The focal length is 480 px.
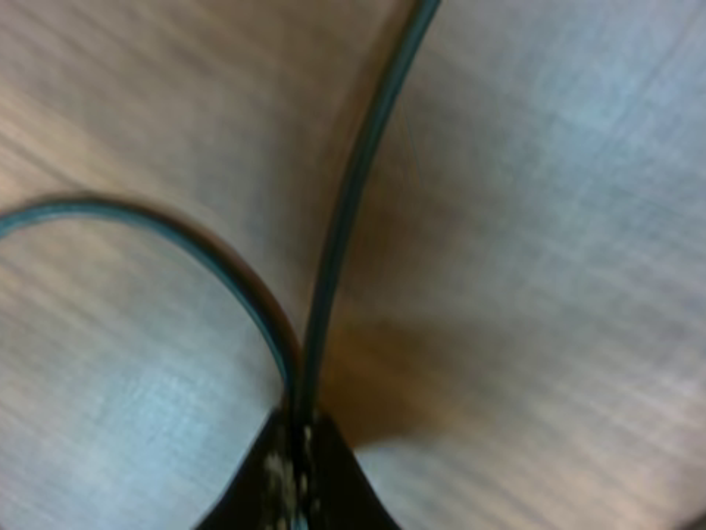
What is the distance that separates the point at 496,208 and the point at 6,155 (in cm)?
8.6

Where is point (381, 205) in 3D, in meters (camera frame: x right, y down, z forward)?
(0.004, -0.010, 0.080)

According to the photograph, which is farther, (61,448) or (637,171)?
(61,448)

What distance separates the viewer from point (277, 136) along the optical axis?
0.254ft

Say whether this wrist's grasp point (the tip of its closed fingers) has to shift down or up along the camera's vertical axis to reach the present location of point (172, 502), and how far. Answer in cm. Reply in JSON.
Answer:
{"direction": "down", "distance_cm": 1.8}

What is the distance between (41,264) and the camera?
86mm

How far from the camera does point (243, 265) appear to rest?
0.275 ft

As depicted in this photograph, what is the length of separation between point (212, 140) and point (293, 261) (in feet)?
0.081

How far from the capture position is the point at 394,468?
9.4 centimetres

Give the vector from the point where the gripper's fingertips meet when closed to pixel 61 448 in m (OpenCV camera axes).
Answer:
(-0.053, 0.006, 0.003)

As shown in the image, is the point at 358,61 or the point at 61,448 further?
the point at 61,448

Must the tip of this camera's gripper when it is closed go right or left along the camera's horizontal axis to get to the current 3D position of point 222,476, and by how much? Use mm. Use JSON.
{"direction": "left", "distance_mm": 17}

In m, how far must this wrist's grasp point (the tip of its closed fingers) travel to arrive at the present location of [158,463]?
0.032

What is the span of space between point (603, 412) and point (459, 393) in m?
0.025

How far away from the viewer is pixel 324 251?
8.2 centimetres

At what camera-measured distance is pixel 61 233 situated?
0.084 metres

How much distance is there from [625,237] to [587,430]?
36 millimetres

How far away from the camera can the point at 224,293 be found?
86mm

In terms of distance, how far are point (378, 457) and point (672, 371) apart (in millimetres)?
53

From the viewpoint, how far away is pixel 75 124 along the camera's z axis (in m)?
0.078

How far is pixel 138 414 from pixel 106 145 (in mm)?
53

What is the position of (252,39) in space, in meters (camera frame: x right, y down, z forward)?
(-0.016, -0.035, 0.074)

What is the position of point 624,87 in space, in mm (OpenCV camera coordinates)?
(40, -26, 74)

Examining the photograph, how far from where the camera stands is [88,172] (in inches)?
3.17
